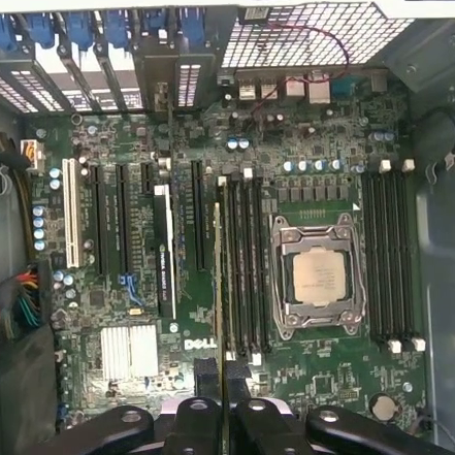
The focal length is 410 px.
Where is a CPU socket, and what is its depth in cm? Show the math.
Pixel: (315, 259)
Opposite edges: (315, 226), (320, 325)
Span in the image = √((320 - 315)² + (325 - 226)²) = 99 px
Physical span ≈ 8.2 cm
Depth = focal length × physical span / span in the image = 410 × 8.2 / 99 = 34.0 cm
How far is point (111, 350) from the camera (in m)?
0.323
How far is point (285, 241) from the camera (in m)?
0.338
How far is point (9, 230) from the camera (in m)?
0.304
